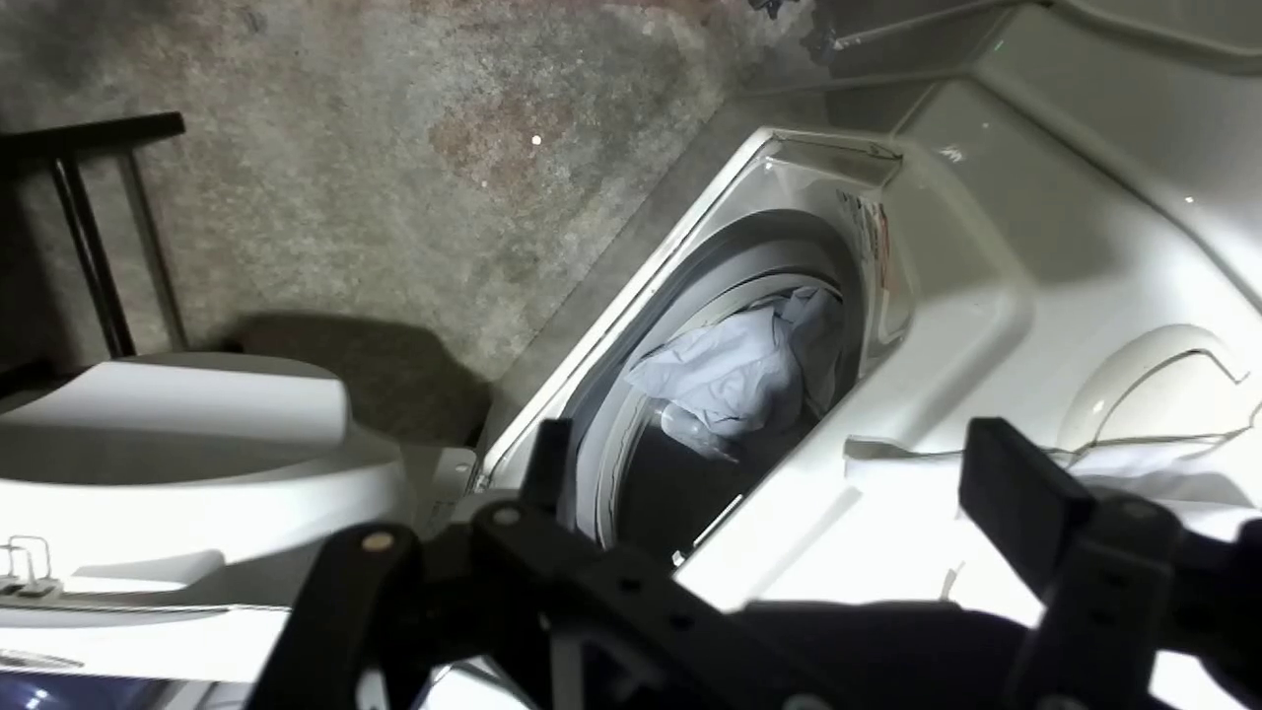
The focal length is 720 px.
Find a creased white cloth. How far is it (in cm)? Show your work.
Location: (746, 366)
Opposite edges: (724, 320), (768, 428)
Size in pixels = √((768 − 724)² + (428 − 320)²) = 117 px
Real size ≈ 16.3 cm
Depth = focal length × real size / size in pixels = 720 × 16.3 / 117 = 100.3 cm
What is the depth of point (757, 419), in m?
1.004
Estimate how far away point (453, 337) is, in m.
1.333
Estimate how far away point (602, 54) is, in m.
1.170
